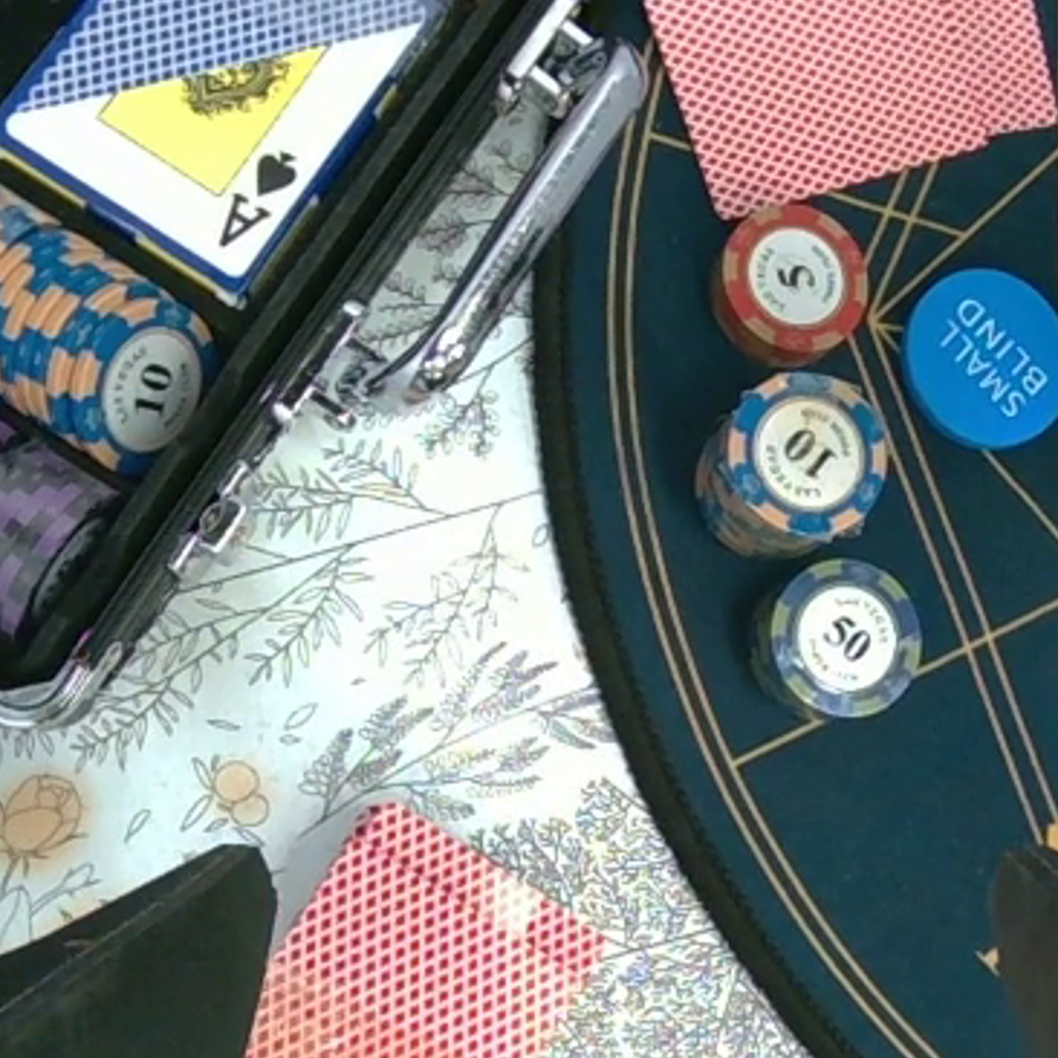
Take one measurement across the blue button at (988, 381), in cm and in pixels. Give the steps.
Actual size ≈ 5.1 cm
Edge pixels: (988, 270), (988, 449)
Apparent size = 449 - 270 = 179 px
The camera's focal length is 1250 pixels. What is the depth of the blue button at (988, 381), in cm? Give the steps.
Distance from the camera = focal length × actual size / apparent size = 1250 × 5.1 / 179 = 35.6 cm
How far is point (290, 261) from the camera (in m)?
0.288
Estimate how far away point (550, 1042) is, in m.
0.311
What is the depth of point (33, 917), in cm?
28.6
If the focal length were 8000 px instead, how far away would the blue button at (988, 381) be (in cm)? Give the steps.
Distance from the camera = focal length × actual size / apparent size = 8000 × 5.1 / 179 = 227.9 cm
